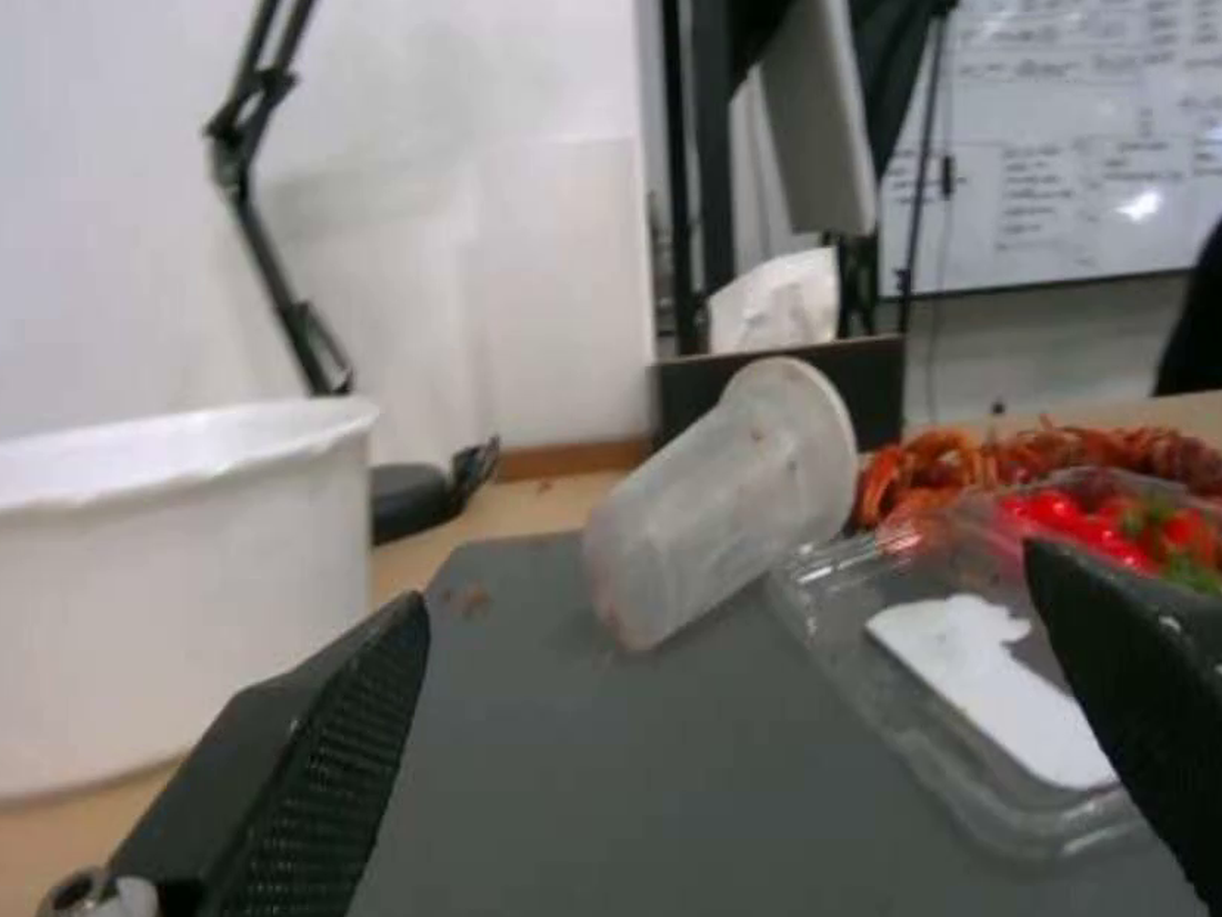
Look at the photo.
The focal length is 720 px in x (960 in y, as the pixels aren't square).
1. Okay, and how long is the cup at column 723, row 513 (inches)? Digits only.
6.2
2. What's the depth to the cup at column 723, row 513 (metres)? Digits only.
0.340
